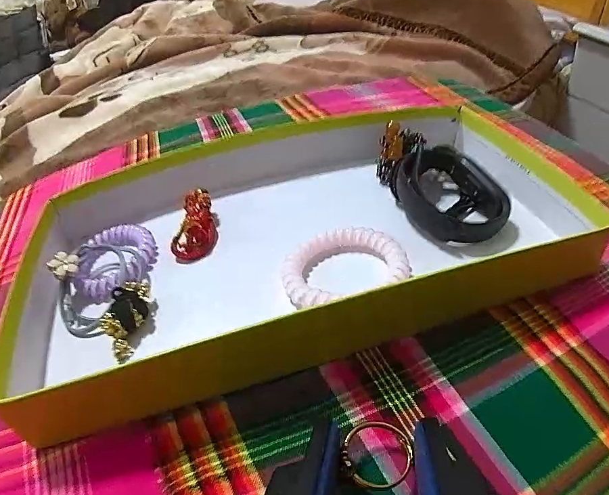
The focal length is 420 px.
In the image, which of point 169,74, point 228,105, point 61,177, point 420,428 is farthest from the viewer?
point 169,74

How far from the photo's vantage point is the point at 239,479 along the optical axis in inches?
4.66

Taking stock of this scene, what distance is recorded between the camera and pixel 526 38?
67.2 centimetres

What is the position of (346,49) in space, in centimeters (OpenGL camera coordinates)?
(7.0, 42.3, -80.8)

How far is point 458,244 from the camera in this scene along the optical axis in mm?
197

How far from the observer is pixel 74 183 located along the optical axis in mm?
312

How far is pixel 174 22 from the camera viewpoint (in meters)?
1.086

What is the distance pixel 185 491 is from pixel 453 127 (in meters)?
0.270

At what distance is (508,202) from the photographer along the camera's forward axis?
19.9 centimetres

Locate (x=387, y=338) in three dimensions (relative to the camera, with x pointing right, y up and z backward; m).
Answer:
(0.031, -0.034, -0.153)

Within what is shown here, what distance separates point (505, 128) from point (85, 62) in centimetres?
117.1

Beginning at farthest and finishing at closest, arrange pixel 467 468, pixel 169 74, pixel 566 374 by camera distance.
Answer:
1. pixel 169 74
2. pixel 566 374
3. pixel 467 468

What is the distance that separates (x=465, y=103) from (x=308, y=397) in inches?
13.15

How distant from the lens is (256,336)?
130mm

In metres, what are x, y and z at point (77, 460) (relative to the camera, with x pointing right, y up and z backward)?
(-0.092, -0.075, -0.127)

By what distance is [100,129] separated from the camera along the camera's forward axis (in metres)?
0.569

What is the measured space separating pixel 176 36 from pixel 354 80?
629 millimetres

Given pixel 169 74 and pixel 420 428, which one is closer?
pixel 420 428

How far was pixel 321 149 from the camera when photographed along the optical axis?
263 mm

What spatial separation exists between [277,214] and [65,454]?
15.9 cm

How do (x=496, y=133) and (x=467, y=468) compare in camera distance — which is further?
(x=496, y=133)

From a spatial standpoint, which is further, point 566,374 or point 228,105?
point 228,105

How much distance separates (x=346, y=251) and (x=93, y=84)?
960 mm
